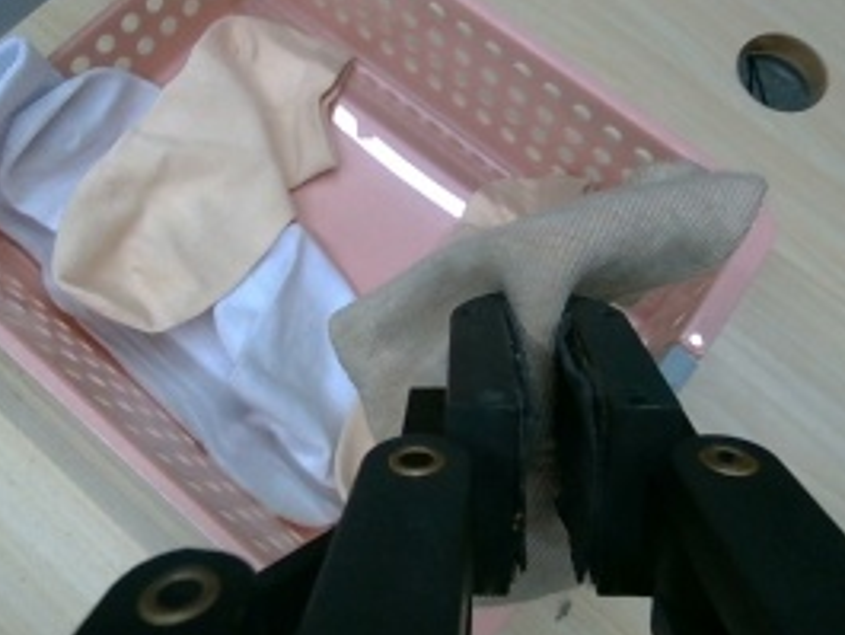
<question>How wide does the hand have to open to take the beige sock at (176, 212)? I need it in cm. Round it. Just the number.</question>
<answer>8</answer>
